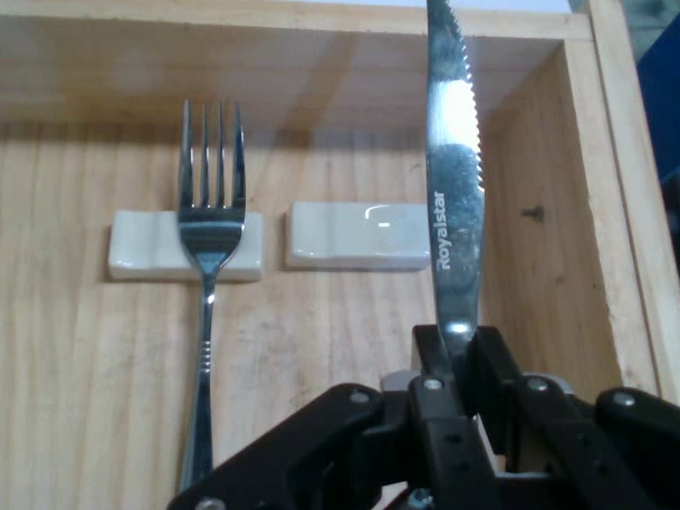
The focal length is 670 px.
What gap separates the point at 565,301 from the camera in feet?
1.000

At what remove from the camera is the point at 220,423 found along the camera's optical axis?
319mm

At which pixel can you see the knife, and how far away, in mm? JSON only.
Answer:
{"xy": [455, 210], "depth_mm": 181}

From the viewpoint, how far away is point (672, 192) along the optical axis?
346 millimetres

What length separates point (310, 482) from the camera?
11.8cm

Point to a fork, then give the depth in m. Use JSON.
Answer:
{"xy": [210, 265], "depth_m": 0.327}

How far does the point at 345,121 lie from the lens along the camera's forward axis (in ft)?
1.225

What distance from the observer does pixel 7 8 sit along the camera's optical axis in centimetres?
29.2

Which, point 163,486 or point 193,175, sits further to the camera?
point 193,175

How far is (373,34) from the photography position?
0.309m

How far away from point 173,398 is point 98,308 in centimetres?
5.9

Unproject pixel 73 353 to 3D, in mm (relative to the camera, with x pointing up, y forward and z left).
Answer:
(-47, 324, 127)

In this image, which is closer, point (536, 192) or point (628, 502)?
point (628, 502)

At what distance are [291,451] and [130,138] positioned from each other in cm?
28.9

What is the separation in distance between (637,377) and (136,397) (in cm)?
21.8

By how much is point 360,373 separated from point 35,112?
0.714ft

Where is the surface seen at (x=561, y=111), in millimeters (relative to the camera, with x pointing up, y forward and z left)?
(67, 315, -102)

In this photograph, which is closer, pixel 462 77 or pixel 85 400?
pixel 462 77

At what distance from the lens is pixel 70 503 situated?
0.988ft
